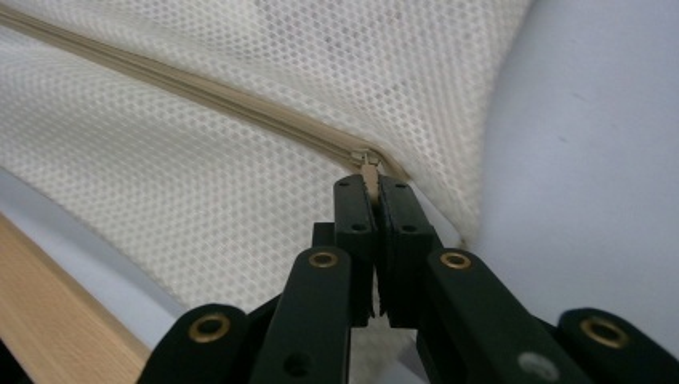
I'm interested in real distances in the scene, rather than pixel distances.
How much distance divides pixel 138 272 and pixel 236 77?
0.315 ft

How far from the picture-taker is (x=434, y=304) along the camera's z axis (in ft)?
0.215

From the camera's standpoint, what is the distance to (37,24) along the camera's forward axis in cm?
20.0

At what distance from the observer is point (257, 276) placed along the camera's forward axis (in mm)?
117

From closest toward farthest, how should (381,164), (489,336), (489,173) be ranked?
(489,336)
(381,164)
(489,173)

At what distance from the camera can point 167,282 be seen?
0.136m

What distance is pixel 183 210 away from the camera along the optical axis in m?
0.144

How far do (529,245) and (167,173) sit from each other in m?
0.154

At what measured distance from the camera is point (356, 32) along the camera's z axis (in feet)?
0.497

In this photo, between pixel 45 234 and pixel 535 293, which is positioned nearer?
pixel 535 293

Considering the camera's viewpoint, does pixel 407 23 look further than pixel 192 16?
No

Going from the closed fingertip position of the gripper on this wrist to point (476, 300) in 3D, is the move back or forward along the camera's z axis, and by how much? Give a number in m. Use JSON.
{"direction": "back", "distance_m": 0.054}

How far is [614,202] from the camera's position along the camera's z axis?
13.2cm

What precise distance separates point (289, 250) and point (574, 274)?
0.102 m

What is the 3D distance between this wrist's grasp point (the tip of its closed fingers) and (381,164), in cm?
2.0

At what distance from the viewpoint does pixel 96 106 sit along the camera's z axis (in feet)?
0.538

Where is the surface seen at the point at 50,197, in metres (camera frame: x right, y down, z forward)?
(-0.150, 0.002, 0.180)

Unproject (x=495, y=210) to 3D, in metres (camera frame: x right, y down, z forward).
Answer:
(0.064, 0.007, 0.141)

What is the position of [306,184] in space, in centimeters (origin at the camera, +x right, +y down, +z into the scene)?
(-1.1, -0.3, 12.5)

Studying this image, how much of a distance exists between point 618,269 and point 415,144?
8.5 centimetres

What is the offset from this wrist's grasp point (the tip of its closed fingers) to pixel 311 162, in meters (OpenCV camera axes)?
(-0.019, -0.019, 0.014)

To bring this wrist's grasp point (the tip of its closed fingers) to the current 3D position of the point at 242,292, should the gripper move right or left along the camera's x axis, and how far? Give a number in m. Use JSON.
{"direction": "left", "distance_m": 0.041}

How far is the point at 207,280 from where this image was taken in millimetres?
124

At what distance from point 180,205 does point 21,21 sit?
0.563 ft

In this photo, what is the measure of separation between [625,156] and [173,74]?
0.197 metres

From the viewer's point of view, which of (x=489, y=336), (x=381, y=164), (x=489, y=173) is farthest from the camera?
(x=489, y=173)
